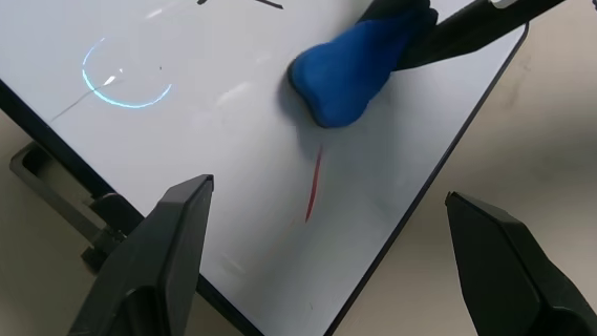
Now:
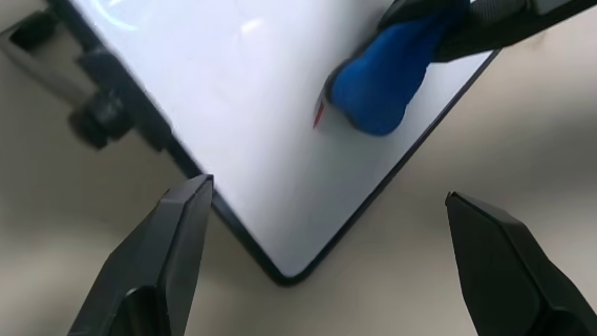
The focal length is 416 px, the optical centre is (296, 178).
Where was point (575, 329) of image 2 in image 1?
on the gripper
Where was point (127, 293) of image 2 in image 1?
on the gripper
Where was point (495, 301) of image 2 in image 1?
on the gripper
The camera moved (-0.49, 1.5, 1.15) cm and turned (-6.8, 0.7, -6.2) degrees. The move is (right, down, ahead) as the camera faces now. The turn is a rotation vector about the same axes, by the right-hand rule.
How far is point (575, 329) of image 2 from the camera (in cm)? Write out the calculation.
Same point in image 1: it moves with the camera, so can't triangulate
Depth by eye ≈ 7.4 cm
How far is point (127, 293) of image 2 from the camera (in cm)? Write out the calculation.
Same point in image 1: it moves with the camera, so can't triangulate
Depth by eye ≈ 7.2 cm
